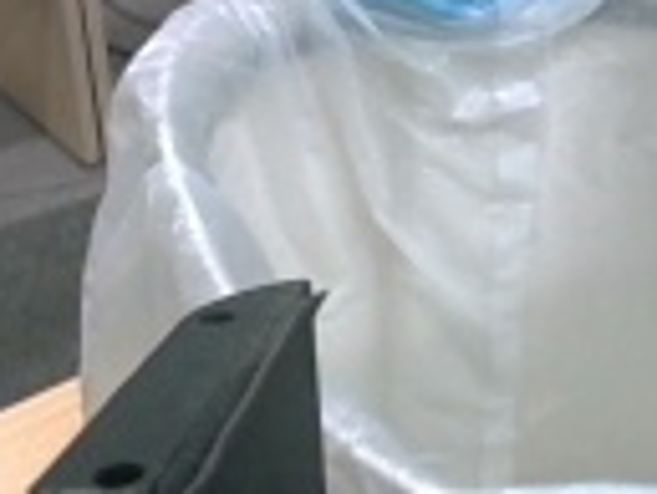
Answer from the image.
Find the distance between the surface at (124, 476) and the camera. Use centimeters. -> 7.5 centimeters
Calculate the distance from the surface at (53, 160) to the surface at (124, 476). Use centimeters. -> 186.5 centimeters
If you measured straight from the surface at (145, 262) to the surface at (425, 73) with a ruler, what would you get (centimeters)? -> 10.7 centimeters
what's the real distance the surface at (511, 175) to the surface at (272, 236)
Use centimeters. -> 7.0 centimeters
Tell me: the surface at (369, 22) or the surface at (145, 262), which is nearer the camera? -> the surface at (145, 262)
